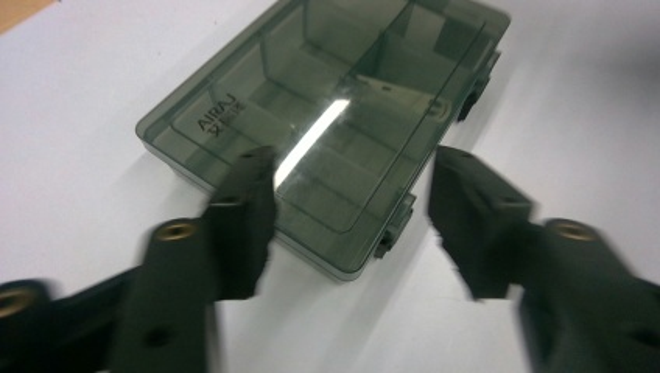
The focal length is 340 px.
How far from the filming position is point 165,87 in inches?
9.43

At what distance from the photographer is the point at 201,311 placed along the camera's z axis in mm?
55

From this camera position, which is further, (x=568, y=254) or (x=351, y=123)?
(x=351, y=123)

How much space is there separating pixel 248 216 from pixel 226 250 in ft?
0.033

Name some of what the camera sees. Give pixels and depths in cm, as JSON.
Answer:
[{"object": "box", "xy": [312, 117], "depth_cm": 19.0}]

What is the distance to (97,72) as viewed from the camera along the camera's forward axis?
24.1cm

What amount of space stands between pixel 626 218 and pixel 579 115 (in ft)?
0.271

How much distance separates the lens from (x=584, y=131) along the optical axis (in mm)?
247

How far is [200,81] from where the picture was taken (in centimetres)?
18.7

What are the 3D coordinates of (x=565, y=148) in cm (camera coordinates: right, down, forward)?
(16.8, -2.7, 23.9)

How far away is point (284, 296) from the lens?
0.184 meters

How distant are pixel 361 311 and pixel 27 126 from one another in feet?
0.798

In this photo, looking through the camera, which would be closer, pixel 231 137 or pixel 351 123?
pixel 231 137

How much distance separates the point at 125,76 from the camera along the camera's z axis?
24.1 centimetres

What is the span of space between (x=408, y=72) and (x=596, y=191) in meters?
0.150

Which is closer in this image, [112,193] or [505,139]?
[112,193]

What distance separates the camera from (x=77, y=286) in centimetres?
17.9

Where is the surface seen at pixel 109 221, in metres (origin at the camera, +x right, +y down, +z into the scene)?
(-0.129, 0.020, 0.196)
